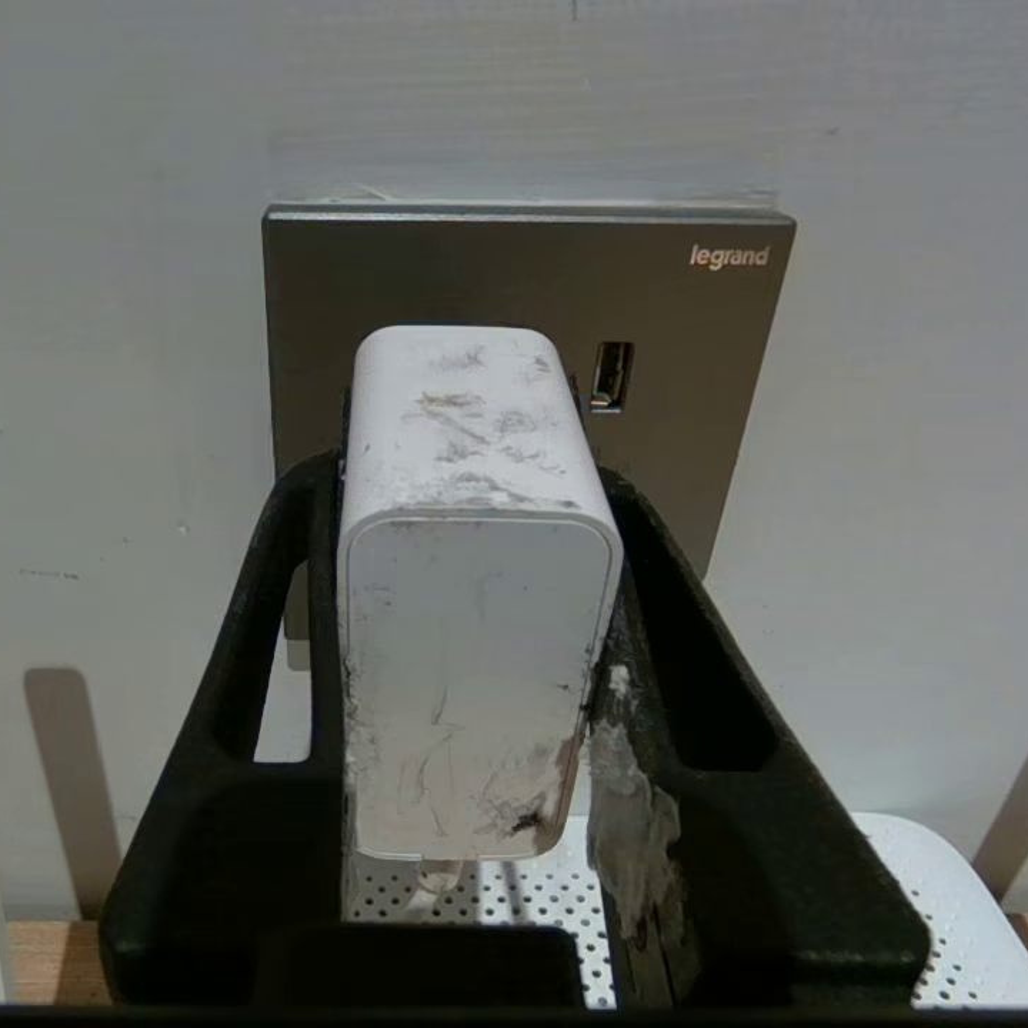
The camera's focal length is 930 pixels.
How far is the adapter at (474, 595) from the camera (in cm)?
10.3
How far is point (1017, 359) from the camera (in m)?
0.17
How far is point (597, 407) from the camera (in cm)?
16.2
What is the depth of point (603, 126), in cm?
14.6
